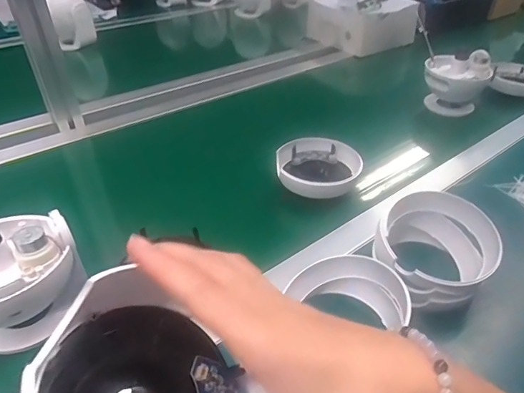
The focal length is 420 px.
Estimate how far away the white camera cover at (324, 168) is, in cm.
59.2
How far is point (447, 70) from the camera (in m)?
0.741
